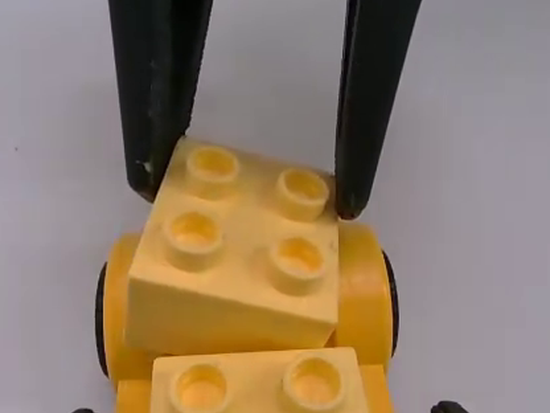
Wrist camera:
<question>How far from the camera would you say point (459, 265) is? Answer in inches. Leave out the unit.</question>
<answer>5.7</answer>
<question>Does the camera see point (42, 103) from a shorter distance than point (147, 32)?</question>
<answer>Nope.</answer>
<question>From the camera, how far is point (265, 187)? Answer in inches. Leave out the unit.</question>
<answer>3.8</answer>
